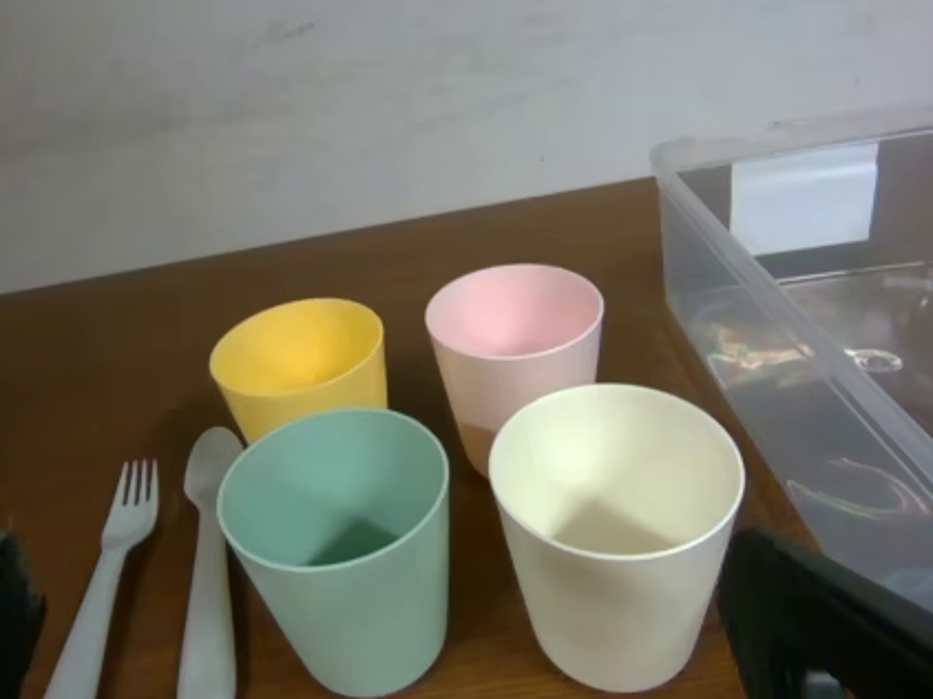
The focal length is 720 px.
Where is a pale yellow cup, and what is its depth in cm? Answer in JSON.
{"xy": [299, 357], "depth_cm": 35.1}
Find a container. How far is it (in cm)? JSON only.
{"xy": [878, 233], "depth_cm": 41.9}
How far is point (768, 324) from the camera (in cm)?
29.3
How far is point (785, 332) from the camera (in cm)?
27.3
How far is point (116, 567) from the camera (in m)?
0.330
